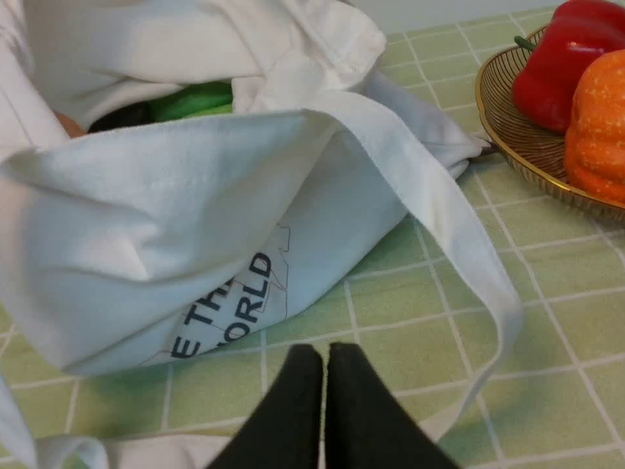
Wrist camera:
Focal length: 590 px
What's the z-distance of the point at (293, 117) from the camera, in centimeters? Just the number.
21.7
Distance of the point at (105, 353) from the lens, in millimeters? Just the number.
250
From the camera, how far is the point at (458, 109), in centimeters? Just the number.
43.7
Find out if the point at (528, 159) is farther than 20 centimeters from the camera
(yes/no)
yes
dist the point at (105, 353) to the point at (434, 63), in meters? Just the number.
0.366
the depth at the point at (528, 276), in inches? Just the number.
12.2
